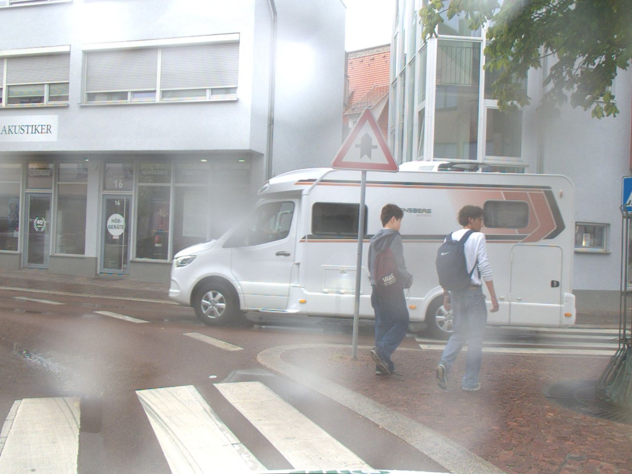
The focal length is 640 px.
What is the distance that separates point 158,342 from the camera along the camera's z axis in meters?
8.77

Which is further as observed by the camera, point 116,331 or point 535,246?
point 535,246

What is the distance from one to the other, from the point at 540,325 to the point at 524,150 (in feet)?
23.7

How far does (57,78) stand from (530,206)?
13317mm

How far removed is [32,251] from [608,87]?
2071 cm

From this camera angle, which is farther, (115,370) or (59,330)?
(59,330)

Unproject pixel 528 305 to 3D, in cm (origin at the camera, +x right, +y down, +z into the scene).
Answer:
(339, 104, 1023)

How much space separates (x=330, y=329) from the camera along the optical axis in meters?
10.4

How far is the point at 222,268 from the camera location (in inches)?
424

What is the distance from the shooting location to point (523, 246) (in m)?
10.3

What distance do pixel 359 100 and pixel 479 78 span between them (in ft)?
82.2

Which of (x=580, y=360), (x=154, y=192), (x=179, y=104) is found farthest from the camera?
(x=154, y=192)

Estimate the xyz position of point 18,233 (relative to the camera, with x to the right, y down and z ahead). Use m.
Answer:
(-9.12, -0.10, 19.40)

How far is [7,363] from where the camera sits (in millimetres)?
7254

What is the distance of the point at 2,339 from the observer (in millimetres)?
8902

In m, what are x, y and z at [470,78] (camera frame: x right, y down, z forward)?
(1.82, -1.78, 7.53)

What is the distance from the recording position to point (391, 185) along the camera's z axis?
1046 centimetres

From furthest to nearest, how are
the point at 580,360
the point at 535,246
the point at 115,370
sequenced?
the point at 535,246, the point at 580,360, the point at 115,370

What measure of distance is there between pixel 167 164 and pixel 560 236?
39.1 feet

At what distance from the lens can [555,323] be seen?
10216mm

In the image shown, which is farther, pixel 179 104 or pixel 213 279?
pixel 179 104

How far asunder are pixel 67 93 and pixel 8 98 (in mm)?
1979

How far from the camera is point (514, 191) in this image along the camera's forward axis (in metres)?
10.3
